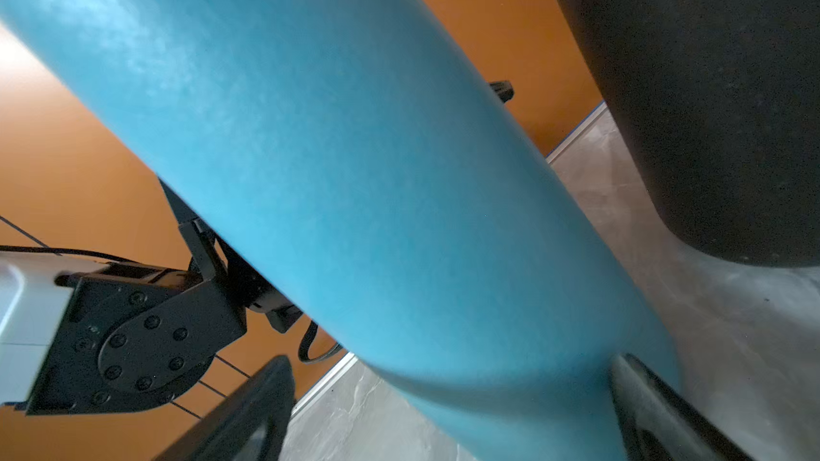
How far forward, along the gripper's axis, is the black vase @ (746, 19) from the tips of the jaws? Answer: 4.2 centimetres.
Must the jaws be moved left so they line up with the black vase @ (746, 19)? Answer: No.
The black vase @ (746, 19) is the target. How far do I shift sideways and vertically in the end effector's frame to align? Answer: 8.4 centimetres right, 8.7 centimetres up.
